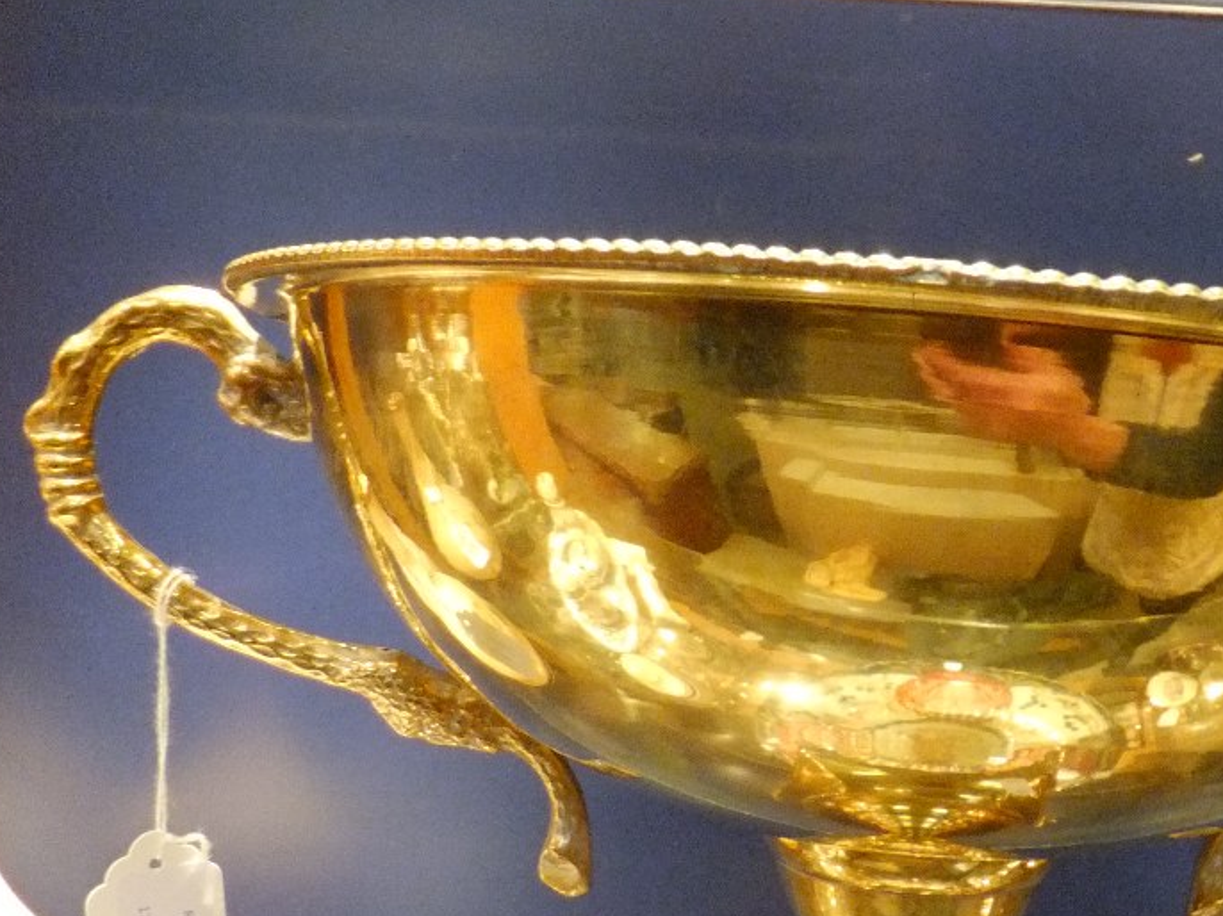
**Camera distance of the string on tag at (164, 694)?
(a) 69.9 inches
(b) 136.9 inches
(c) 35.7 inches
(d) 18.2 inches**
d

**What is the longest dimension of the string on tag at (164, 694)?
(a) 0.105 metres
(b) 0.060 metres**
b

